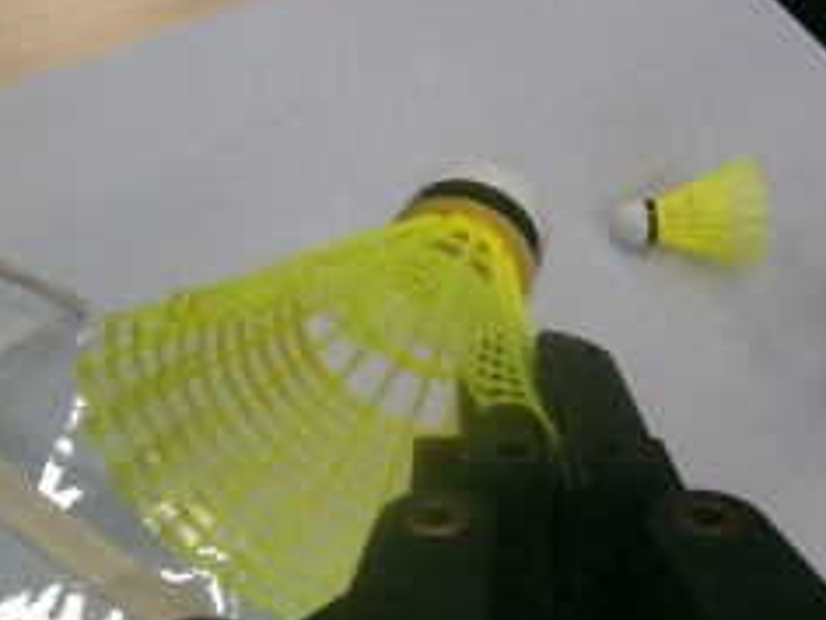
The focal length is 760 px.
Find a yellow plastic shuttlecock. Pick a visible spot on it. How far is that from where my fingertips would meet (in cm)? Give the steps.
Where the fingertips would meet: at (521, 400), depth ≈ 11.4 cm
Yellow plastic shuttlecock: at (705, 218), depth ≈ 43.2 cm
Ahead = object depth - fingertip depth = 43.2 - 11.4 = 31.8 cm
Right of the fingertips ≈ 13.2 cm
Down from the fingertips ≈ -8.2 cm
Straight-line distance = sqrt(ahead^2 + right^2 + down^2) = sqrt(31.8^2 + 13.2^2 + (-8.2)^2) = 35.4 cm
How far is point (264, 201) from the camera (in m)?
0.403
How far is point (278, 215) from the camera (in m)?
0.403
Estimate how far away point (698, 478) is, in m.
0.403
